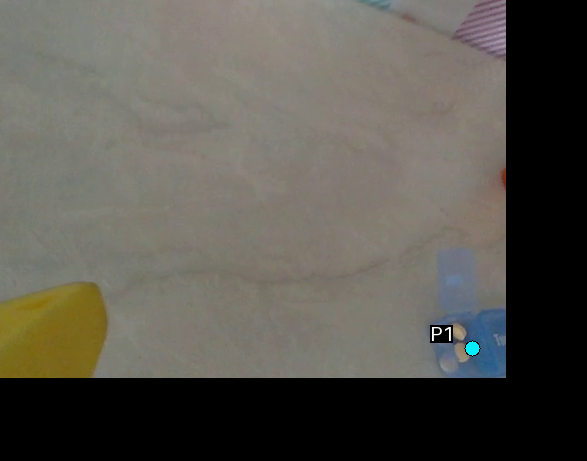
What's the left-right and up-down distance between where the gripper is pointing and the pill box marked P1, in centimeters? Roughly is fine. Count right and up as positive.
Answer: [+11, -17]
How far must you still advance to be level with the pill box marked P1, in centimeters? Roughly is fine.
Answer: 13
